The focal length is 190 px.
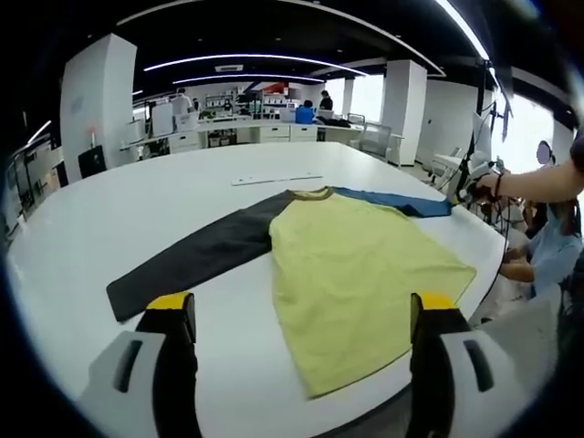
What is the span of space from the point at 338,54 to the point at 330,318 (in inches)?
229.98

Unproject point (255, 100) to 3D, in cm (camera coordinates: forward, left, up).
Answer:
(498.9, 137.8, 350.2)

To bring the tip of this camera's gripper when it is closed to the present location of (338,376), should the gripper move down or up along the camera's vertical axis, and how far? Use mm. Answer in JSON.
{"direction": "down", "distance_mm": 114}

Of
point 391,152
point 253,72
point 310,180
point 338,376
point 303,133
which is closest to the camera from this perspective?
point 338,376

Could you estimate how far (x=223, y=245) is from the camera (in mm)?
309

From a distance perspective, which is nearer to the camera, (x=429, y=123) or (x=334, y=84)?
(x=429, y=123)

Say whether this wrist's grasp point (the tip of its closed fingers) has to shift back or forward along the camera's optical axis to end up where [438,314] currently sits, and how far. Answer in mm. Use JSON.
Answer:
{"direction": "back", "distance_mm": 56}

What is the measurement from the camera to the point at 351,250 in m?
0.323

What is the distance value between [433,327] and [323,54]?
5.859 m

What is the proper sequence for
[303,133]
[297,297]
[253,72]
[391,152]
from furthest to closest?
[253,72]
[391,152]
[303,133]
[297,297]

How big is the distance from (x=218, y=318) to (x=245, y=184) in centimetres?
40.5

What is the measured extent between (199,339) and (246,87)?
6960 mm

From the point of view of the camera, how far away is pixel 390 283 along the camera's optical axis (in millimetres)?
260

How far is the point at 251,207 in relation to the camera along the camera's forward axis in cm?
41.6

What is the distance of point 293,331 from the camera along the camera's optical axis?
19.6 cm

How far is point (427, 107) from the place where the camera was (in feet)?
11.520

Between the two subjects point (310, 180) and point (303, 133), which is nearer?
point (310, 180)

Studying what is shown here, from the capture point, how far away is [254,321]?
204mm

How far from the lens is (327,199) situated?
18.60 inches

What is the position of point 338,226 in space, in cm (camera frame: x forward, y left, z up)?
(37.6, -7.4, -2.0)

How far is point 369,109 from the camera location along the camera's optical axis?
4.691m

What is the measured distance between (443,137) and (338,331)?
16.587 feet

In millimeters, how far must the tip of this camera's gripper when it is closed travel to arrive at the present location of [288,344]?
109

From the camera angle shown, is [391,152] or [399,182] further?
[391,152]

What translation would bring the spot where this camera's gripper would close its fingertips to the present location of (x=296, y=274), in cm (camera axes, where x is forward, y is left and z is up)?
(14.8, 0.4, -3.4)

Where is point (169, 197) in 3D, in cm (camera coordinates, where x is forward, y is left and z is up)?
(46.4, 38.0, 5.4)

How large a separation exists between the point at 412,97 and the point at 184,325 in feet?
15.604
